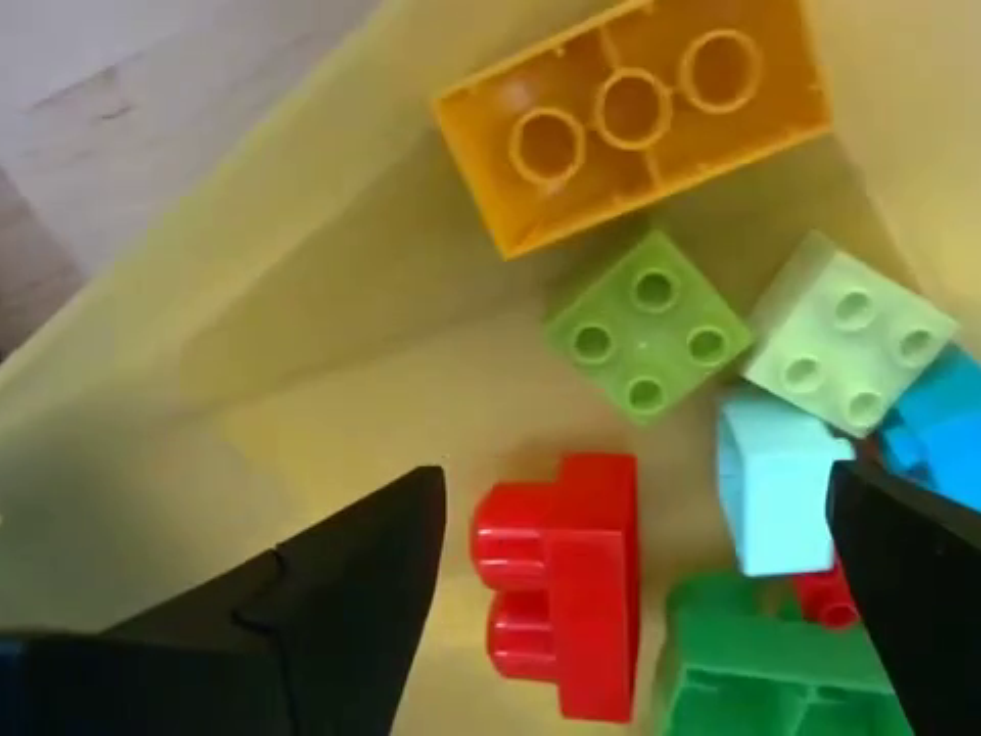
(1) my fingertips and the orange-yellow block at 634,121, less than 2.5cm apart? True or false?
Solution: false
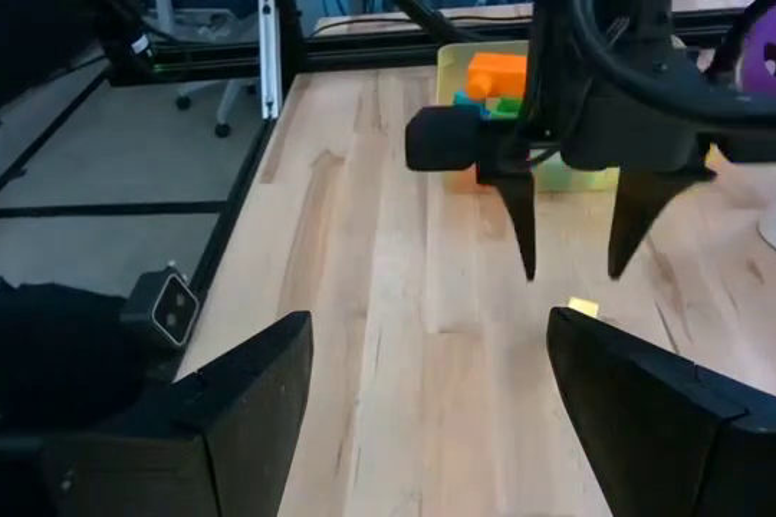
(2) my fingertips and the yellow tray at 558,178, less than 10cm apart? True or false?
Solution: false
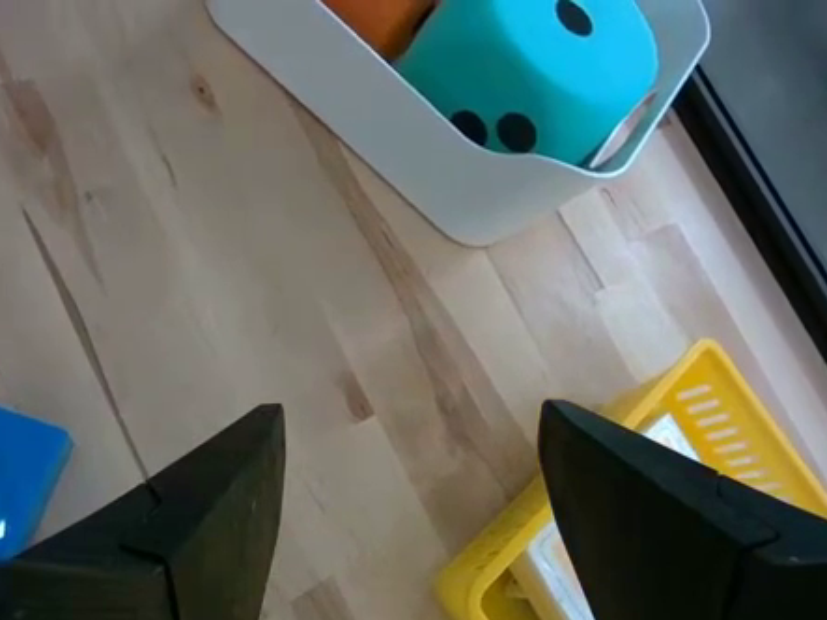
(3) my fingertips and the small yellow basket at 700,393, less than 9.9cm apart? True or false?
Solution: false
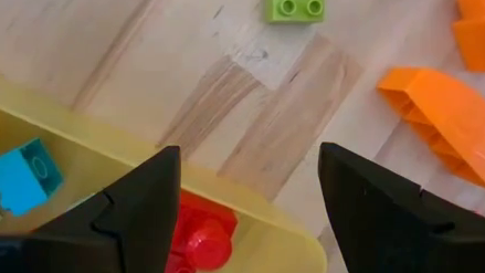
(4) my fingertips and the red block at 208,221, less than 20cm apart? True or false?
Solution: true
